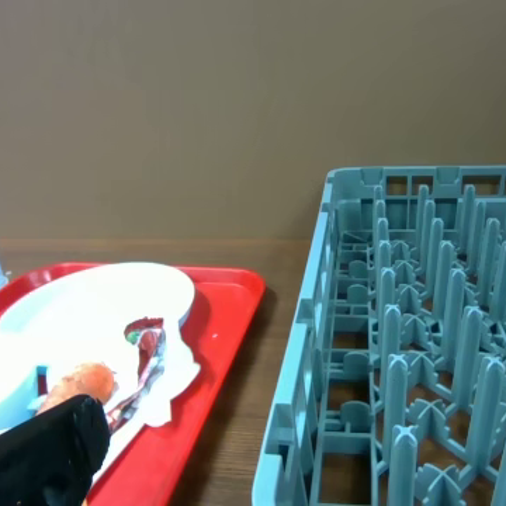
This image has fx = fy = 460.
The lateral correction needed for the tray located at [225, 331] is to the left.
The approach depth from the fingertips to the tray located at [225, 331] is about 29.7 cm.
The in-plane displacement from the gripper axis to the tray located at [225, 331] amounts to 9.1 cm left and 18.2 cm down.
